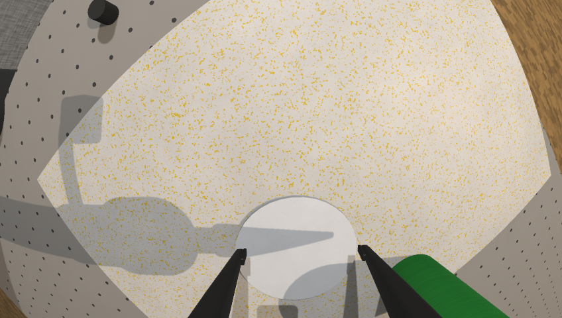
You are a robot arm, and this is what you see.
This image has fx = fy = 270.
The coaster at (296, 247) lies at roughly 202 mm from the camera.
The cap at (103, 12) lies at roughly 146 mm from the camera.
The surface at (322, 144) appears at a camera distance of 190 mm.
